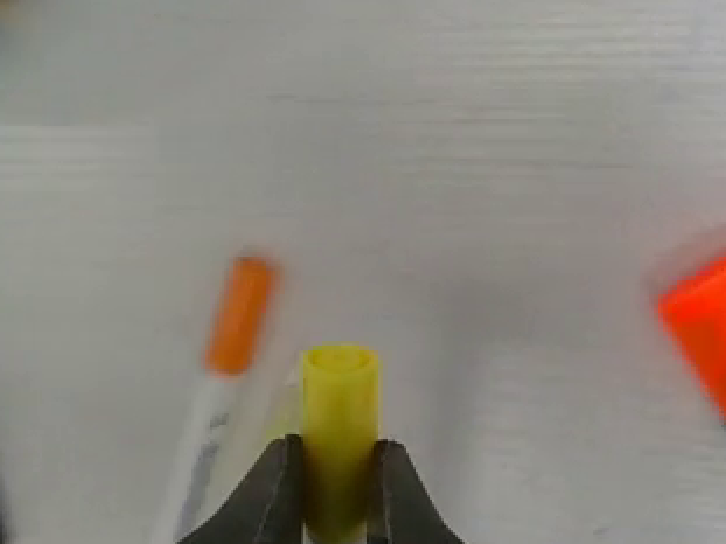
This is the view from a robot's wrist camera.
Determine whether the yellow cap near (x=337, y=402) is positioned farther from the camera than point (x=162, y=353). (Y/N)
N
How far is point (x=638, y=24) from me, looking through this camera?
Looks like 203 mm.
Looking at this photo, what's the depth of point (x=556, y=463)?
Around 223 mm.
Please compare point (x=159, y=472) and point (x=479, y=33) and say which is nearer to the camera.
Point (x=479, y=33) is closer.
